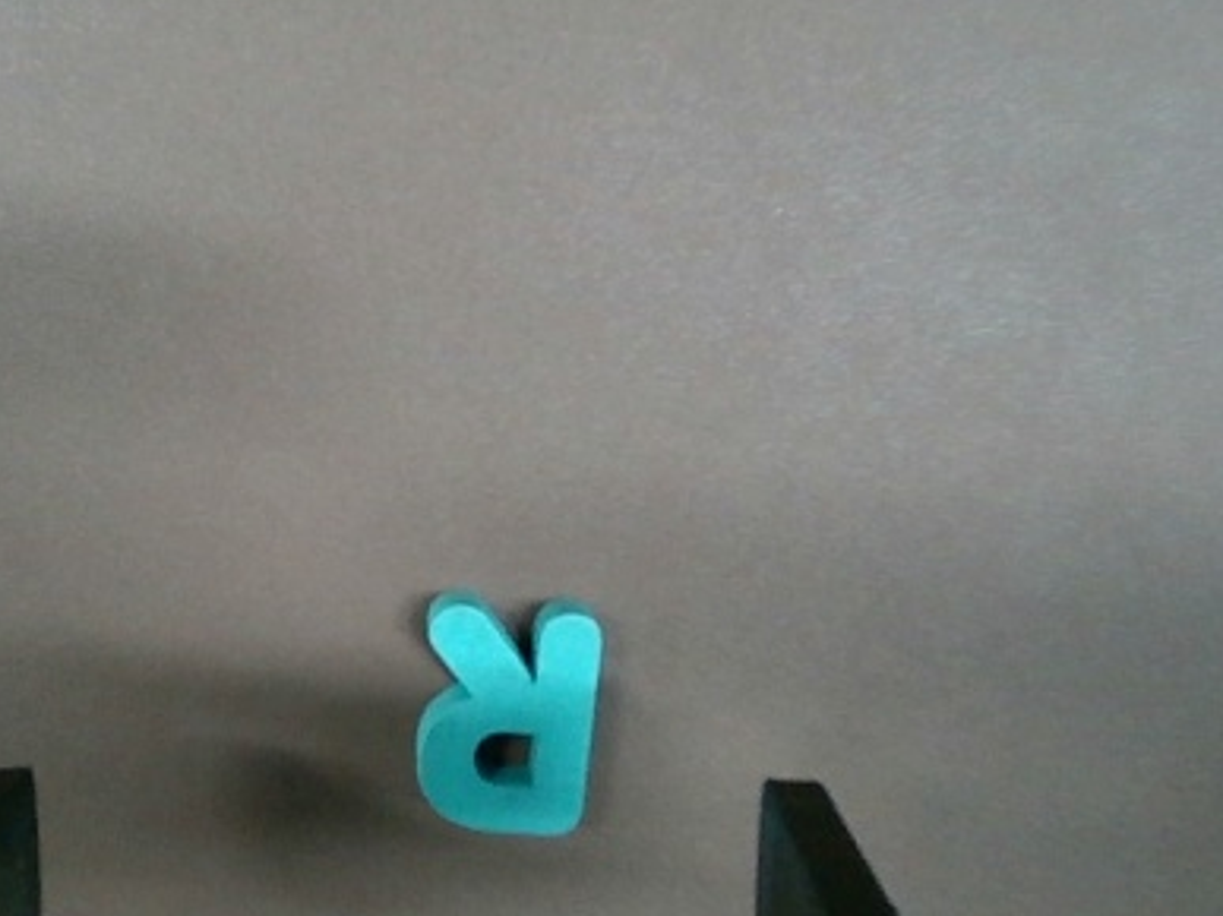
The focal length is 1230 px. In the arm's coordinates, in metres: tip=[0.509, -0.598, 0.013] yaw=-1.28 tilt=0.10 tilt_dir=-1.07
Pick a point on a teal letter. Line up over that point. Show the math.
Teal letter: pixel (535, 797)
Spot straight below the gripper: (396, 780)
Error right in the image: about 0.020 m
Error up in the image: about -0.001 m
Image right, in the arm's axes = (cos(yaw), sin(yaw)) = (cos(-1.28), sin(-1.28)) = (0.287, -0.958)
Image up, in the arm's axes = (-sin(yaw), cos(yaw)) = (0.958, 0.287)
Move = error right * image right + error up * image up = 0.020 * (0.287, -0.958) + (-0.001) * (0.958, 0.287) = (0.005, -0.019) m
Goal = tip + move = (0.509, -0.598) + (0.005, -0.019) = (0.514, -0.617) m
Length of the move = sqrt(0.005^2 + (-0.019)^2) = 0.01965 m
Already lined up (within 0.02 m)? 0.01965 < 0.02, so yes
